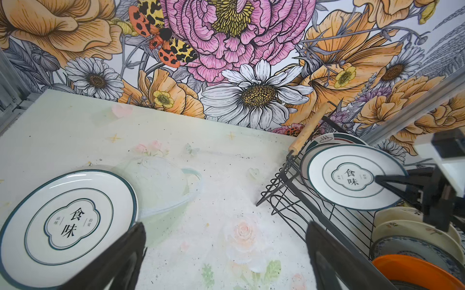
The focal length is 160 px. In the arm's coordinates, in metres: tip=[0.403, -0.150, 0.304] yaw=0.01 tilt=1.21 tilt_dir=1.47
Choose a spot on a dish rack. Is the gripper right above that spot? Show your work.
Dish rack: pixel (280, 193)
Going straight down, the gripper lands at: (177, 275)
Gap right in the picture ≈ 0.254 m
Gap up in the picture ≈ 0.177 m
Picture right, in the arm's axes = (cos(yaw), sin(yaw)) = (cos(0.01), sin(0.01)) = (1.000, 0.010)
Picture up, in the arm's axes = (-sin(yaw), cos(yaw)) = (-0.010, 1.000)
Move = gap right · picture right + gap up · picture up = 0.254 · (1.000, 0.010) + 0.177 · (-0.010, 1.000) = (0.252, 0.180) m
New position = tip + move = (0.403, -0.150) + (0.252, 0.180) = (0.655, 0.030) m
Distance to move = √(0.252² + 0.180²) = 0.310 m
Lined up (within 0.02 m)? 0.310 ≥ 0.02, so no
